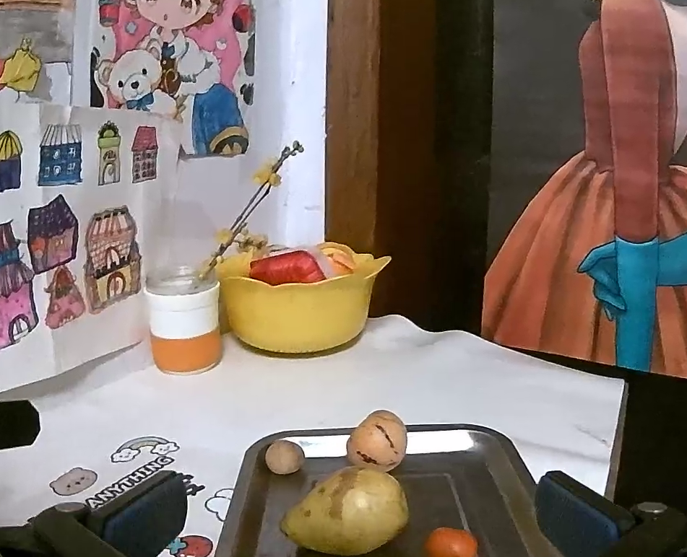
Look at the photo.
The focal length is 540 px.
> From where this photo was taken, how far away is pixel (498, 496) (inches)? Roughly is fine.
approximately 13 in
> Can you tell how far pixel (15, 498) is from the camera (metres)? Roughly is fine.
approximately 0.32 m
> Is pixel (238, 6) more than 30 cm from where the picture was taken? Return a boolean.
true
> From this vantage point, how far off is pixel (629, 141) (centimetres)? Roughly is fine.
approximately 74 cm
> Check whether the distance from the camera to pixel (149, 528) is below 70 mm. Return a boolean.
false
